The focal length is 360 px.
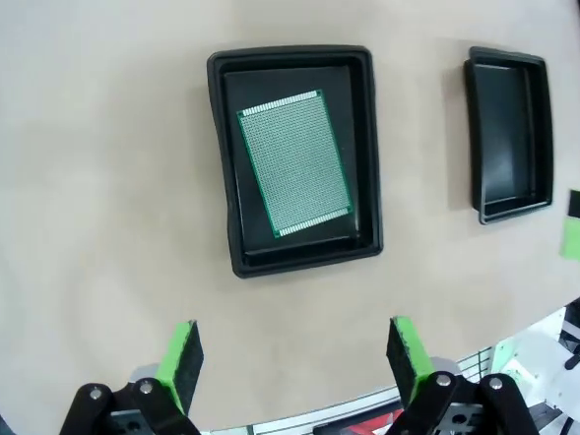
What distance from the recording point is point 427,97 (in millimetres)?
332

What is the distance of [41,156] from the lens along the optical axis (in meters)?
0.265

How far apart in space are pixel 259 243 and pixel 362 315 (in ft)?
0.465

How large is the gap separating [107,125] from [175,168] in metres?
0.074

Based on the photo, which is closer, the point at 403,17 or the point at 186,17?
the point at 186,17

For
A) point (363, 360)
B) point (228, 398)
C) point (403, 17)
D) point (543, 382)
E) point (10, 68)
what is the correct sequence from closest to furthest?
point (10, 68)
point (403, 17)
point (228, 398)
point (363, 360)
point (543, 382)

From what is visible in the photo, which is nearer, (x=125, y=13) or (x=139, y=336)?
(x=125, y=13)

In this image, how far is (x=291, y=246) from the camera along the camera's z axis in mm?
333

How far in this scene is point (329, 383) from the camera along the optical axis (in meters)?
0.381

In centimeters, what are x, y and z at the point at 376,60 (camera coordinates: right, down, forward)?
(8.3, -15.2, 31.3)

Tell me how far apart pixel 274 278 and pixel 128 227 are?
0.476ft

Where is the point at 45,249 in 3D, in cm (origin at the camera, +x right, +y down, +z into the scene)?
(-23.4, 3.1, 28.3)

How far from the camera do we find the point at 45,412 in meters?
0.315

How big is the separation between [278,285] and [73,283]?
20.4 cm

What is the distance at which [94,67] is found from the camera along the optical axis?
26.0 cm

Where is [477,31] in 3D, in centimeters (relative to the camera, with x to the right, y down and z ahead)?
(21.4, -21.5, 32.8)

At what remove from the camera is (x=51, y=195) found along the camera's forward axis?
275mm

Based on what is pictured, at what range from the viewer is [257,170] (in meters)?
0.312

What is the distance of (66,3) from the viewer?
0.781 ft

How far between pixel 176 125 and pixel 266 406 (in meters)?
0.318

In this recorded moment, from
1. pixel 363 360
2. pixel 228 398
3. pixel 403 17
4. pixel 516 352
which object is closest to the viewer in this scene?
pixel 403 17

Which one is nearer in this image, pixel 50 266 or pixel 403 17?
pixel 50 266

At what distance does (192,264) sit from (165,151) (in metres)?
0.106
